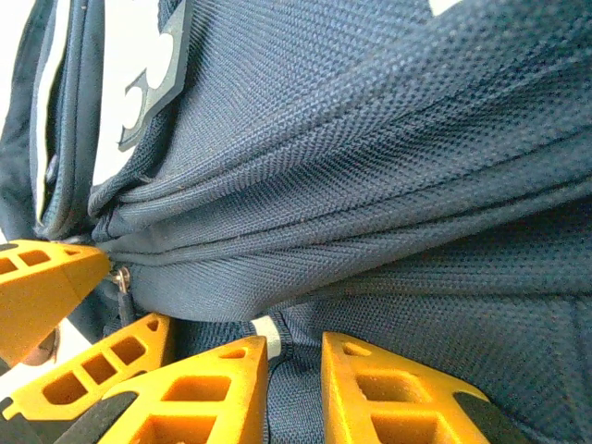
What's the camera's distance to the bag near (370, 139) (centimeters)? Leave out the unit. 6
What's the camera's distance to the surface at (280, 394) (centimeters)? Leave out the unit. 10
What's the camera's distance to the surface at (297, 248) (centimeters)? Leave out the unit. 8
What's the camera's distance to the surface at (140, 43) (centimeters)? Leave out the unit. 12
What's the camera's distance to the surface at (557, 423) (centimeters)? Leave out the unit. 6
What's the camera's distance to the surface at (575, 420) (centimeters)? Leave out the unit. 6
